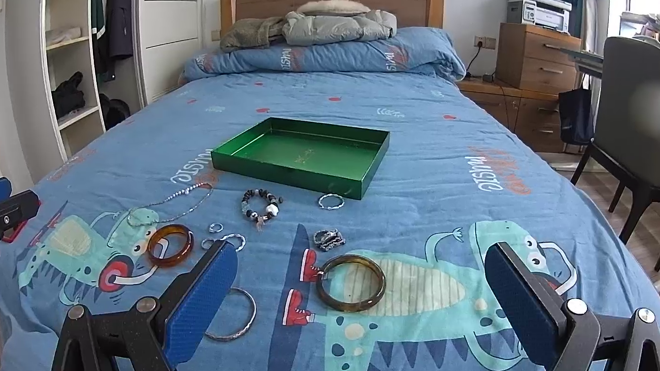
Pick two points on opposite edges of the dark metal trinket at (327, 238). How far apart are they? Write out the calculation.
Physical size ≈ 3.7 cm
Edge pixels: (314, 244), (341, 233)
Size in the image = √((341 − 314)² + (244 − 233)²) = 29 px
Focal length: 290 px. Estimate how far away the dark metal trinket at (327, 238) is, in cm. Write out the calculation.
Depth = focal length × physical size ÷ size in the image = 290 × 3.7 ÷ 29 = 37.0 cm
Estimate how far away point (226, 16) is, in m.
1.780
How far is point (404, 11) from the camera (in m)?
1.765
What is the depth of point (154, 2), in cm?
126.4
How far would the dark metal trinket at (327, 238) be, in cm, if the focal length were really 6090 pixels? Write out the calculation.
Depth = focal length × physical size ÷ size in the image = 6090 × 3.7 ÷ 29 = 777.0 cm
